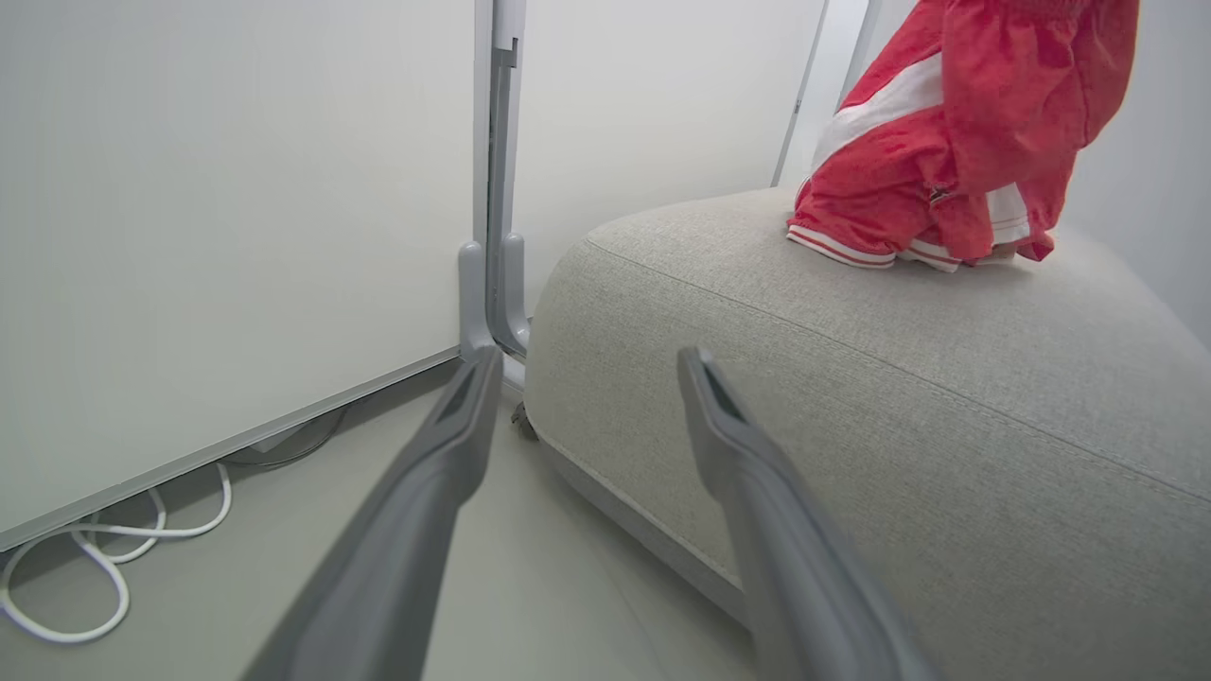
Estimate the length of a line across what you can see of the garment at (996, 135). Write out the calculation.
True span ≈ 16.5 cm
Endpoints: (865, 73), (1071, 170)
Span in the image = sqrt((1071 - 865)^2 + (170 - 73)^2) = 228 px
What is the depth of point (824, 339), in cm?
30.5
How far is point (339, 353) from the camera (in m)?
0.55
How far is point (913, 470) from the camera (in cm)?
26.6
